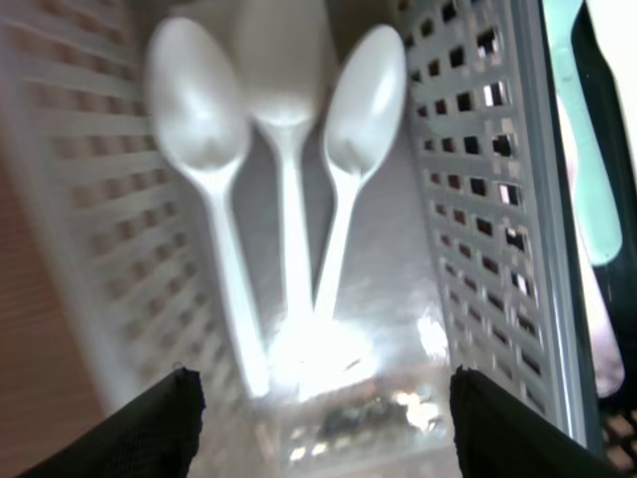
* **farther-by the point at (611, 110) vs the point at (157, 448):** 109 millimetres
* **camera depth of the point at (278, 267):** 200 millimetres
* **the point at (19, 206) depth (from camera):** 188 millimetres
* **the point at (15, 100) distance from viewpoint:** 98 millimetres
